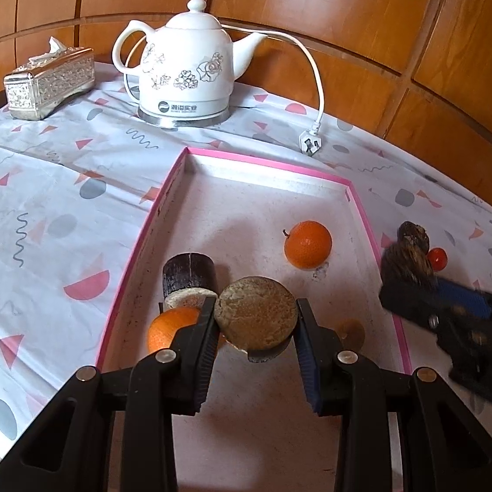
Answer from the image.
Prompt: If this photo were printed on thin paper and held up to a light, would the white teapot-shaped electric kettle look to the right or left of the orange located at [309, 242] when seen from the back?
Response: right

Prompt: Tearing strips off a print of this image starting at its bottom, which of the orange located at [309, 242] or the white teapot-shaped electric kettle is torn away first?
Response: the orange

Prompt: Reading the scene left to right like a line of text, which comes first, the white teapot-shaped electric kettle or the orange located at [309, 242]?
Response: the white teapot-shaped electric kettle

